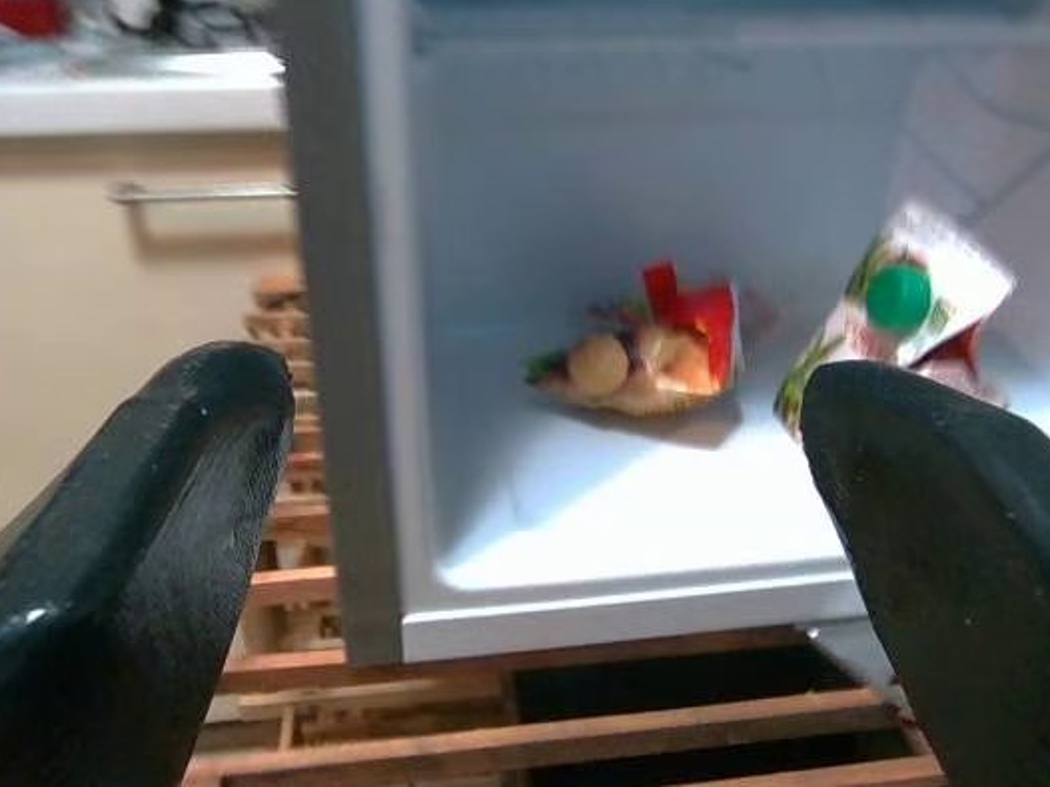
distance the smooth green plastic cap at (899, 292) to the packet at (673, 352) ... 0.099m
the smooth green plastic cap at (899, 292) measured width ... 0.028m
